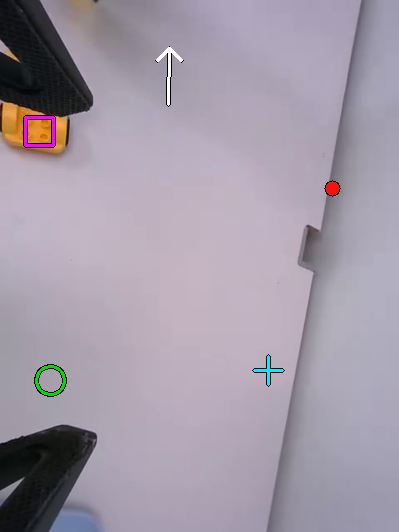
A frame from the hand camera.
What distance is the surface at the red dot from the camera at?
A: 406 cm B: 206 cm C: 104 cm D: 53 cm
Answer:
D
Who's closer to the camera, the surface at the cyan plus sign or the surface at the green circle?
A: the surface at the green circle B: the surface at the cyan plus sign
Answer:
A
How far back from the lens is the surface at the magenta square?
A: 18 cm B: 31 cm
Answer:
B
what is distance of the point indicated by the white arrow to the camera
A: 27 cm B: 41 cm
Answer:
B
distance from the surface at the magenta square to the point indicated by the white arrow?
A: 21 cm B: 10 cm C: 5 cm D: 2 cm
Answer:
A
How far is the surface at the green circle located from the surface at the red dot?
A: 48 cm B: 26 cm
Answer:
A
